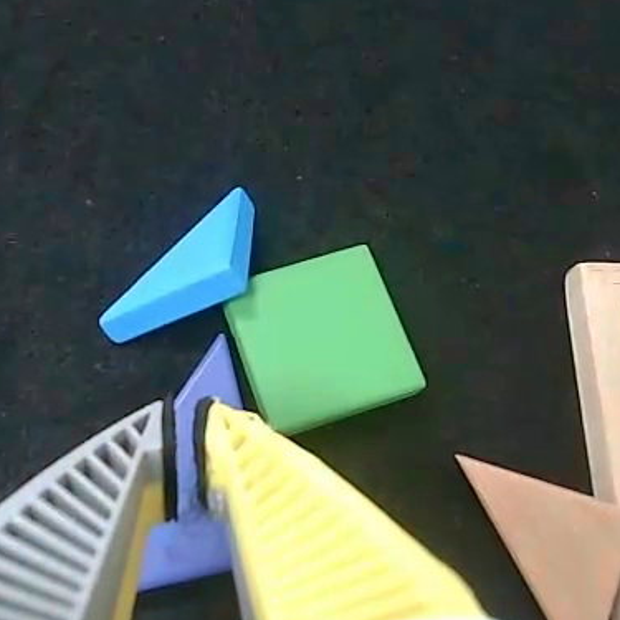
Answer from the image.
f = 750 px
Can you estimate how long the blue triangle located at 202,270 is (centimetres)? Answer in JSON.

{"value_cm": 3.7}

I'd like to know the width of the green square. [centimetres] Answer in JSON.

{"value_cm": 3.5}

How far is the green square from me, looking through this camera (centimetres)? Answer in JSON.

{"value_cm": 16.2}

